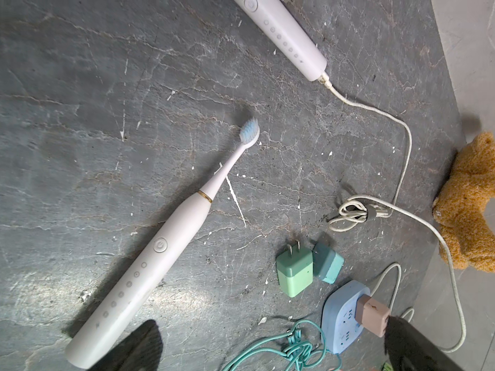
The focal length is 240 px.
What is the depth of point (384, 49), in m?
0.33
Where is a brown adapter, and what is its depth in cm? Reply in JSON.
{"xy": [372, 312], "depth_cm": 36.2}
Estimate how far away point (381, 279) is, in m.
0.49
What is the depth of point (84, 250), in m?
0.17
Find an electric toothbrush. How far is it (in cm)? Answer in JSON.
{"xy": [100, 331], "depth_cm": 16.3}
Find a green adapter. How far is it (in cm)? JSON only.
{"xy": [295, 260], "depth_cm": 27.4}
